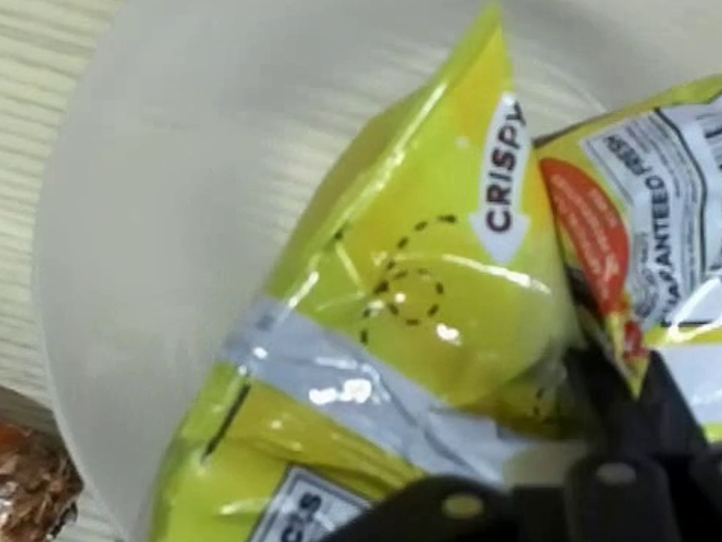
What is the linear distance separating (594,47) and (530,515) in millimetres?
212

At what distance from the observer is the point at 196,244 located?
0.310m

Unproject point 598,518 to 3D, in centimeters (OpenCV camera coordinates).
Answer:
(2.4, 2.5, 11.2)

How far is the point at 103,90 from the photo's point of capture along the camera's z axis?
0.937 ft

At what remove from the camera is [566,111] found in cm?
31.6

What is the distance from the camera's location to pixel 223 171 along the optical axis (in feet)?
1.035

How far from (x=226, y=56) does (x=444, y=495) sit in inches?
8.18

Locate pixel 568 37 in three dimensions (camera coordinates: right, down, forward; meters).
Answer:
(0.059, -0.066, 0.310)

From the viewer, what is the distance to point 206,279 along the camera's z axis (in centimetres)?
31.1

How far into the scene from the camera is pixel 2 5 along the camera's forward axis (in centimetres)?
30.4

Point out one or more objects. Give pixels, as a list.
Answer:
- bag (406, 273)

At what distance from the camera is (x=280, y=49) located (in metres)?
0.309

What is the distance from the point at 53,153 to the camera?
0.275 meters
